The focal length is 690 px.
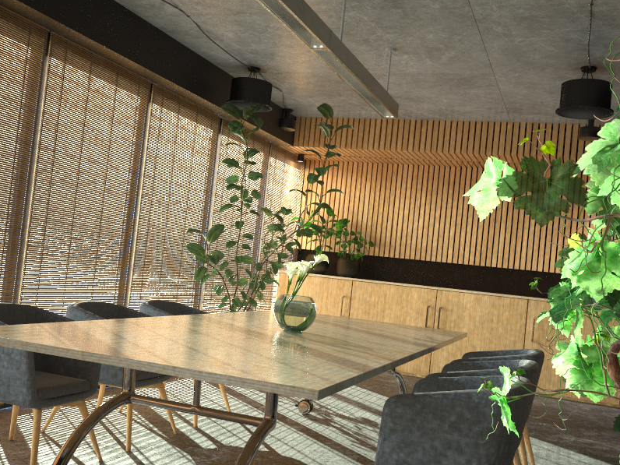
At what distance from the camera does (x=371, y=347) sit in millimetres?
4156

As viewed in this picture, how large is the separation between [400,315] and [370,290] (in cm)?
56

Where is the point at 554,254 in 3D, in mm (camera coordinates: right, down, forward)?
(3437, 306, 9602)

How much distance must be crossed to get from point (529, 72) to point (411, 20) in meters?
1.66

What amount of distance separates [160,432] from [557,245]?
21.8 ft

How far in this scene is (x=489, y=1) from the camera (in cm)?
517

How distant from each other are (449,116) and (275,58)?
2764 mm

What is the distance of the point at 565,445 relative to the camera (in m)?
6.20

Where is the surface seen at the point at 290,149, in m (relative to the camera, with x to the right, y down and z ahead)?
(-0.28, -1.22, 10.17)

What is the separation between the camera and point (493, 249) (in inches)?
390

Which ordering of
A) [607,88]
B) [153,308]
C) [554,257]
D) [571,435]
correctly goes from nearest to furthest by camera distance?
[153,308], [607,88], [571,435], [554,257]

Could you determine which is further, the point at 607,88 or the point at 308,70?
the point at 308,70

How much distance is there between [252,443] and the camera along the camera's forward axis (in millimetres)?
3156

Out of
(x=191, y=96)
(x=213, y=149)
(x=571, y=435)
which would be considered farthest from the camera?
(x=213, y=149)

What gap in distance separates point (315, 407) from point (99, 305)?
249 centimetres

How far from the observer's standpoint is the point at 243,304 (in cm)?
881

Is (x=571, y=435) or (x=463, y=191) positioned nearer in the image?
(x=571, y=435)

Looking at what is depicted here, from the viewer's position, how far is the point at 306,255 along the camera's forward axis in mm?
11142

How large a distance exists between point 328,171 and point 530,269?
11.3 ft

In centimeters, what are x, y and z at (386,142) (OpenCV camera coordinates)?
(105, -123, 943)

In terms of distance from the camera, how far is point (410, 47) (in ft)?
21.0

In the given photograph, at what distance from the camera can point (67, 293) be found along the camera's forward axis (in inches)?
241

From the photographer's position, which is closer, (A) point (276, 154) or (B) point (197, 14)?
(B) point (197, 14)
